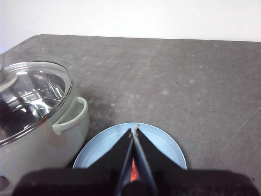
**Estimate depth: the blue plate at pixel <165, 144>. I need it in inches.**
14.2

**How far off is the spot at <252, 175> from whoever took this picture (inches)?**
12.2

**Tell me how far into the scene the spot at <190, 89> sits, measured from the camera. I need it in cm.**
49.5

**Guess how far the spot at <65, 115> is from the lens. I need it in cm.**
30.1

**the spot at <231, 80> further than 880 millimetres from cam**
no

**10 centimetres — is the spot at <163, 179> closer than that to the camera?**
yes

